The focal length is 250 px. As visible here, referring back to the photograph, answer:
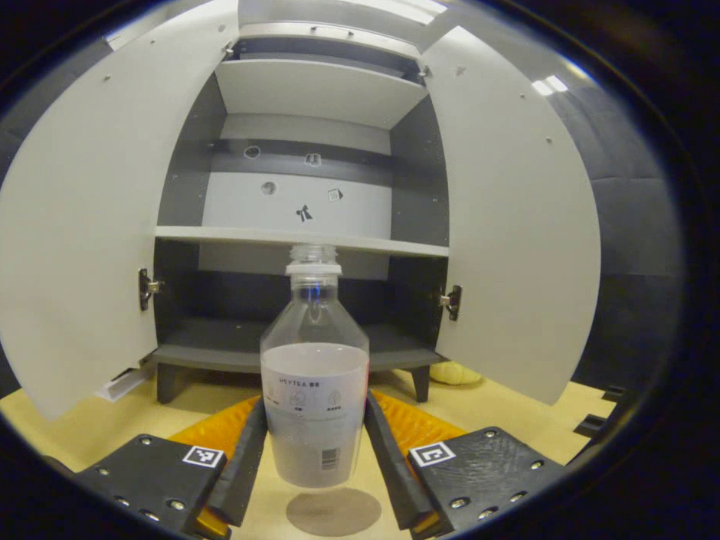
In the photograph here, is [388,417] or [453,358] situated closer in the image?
[388,417]

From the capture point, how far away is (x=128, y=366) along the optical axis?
18.3 centimetres

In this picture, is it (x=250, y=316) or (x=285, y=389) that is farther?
(x=250, y=316)

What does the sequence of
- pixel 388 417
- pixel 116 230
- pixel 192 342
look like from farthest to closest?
pixel 192 342 → pixel 116 230 → pixel 388 417

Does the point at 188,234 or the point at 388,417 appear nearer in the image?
the point at 388,417

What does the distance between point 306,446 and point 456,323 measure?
0.320 m

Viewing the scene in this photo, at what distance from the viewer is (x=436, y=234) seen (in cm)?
45.7

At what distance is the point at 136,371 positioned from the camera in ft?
0.936

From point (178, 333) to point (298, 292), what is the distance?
36.2 centimetres

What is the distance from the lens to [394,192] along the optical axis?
0.638 metres

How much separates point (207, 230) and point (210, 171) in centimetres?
34.8

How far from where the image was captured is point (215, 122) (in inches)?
16.60

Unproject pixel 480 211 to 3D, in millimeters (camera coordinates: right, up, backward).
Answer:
(190, 99, -336)

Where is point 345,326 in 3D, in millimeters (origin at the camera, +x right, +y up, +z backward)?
(-7, -33, -121)

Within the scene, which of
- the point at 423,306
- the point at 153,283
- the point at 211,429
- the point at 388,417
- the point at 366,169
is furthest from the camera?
the point at 366,169

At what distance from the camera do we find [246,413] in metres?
0.107

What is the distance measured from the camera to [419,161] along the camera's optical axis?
508mm

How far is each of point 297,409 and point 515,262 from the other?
30.2 centimetres

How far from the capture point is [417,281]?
19.09 inches

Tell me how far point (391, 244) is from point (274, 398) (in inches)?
11.31

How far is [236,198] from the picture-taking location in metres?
0.517

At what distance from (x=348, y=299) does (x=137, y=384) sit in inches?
20.73

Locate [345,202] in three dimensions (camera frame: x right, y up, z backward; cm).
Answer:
(-3.4, 19.7, -61.2)
